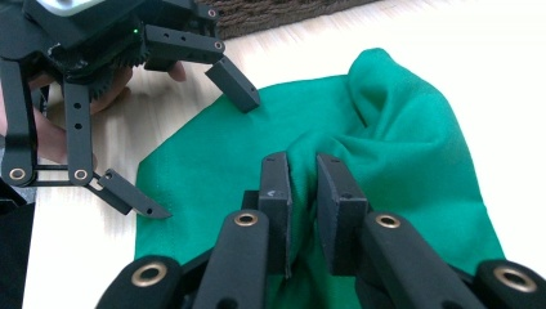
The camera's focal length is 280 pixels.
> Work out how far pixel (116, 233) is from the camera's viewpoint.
164 mm
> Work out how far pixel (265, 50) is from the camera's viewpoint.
252 mm
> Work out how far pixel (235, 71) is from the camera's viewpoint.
190 mm
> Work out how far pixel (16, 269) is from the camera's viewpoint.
244 mm
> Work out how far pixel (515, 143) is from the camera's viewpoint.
185 mm
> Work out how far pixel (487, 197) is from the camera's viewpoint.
166 mm
